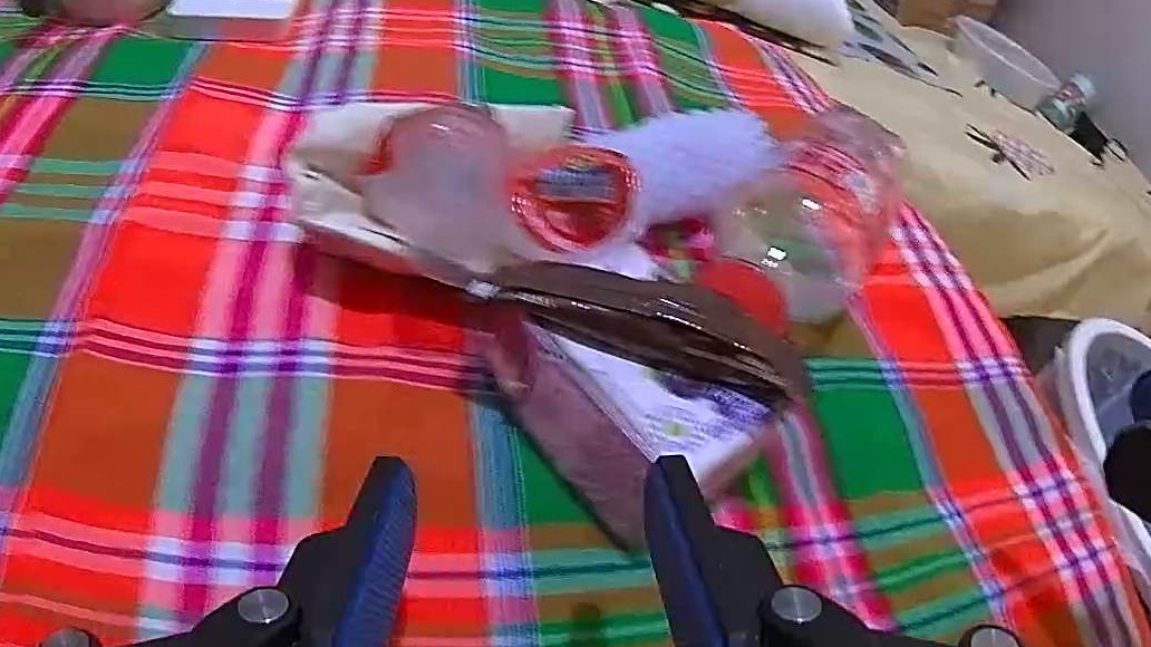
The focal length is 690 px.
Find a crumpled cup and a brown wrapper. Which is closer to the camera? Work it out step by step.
Crumpled cup: pixel (442, 173), depth ≈ 19.5 cm
Brown wrapper: pixel (655, 312), depth ≈ 17.1 cm
Compare the depths: 17.1 < 19.5
Answer: brown wrapper
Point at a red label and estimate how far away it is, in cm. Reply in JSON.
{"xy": [750, 291], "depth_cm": 19.3}
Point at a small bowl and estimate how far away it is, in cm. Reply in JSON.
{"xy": [1006, 67], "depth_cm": 94.1}
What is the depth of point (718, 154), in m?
0.254
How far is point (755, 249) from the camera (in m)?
0.215
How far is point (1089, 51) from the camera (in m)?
0.951
